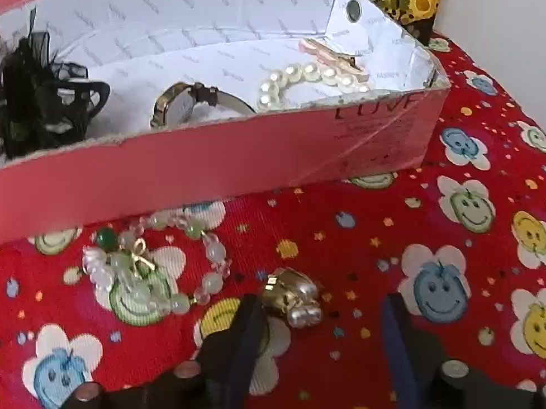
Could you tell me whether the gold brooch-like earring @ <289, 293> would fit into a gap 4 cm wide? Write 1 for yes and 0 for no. 1
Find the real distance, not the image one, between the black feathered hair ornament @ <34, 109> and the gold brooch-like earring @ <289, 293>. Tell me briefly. 14.4 cm or so.
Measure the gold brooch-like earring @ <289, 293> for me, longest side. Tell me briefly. Probably 2.6 cm.
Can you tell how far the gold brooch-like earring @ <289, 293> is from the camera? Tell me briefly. That's 12.3 cm.
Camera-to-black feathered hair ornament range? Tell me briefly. Looks like 11.2 cm.
